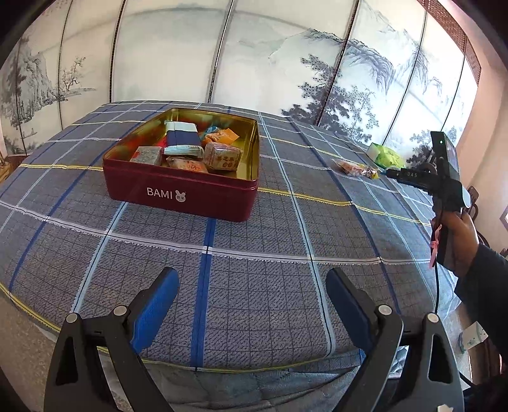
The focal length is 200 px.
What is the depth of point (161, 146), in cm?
26.3
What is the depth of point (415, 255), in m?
0.241
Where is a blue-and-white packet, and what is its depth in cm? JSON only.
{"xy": [183, 139], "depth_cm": 26.4}
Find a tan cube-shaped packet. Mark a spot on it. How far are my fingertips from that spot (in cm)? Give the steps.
Where the fingertips would meet: at (252, 266), depth ≈ 13.1 cm
Tan cube-shaped packet: at (223, 156), depth ≈ 25.2 cm
Ahead = object depth - fingertip depth = 25.2 - 13.1 = 12.1 cm
Right of the fingertips ≈ -3.9 cm
Down from the fingertips ≈ -11.4 cm
Straight-line distance = √(ahead² + right² + down²) = √(12.1² + (-3.9)² + (-11.4)²) = 17.1 cm
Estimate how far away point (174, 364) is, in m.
0.098
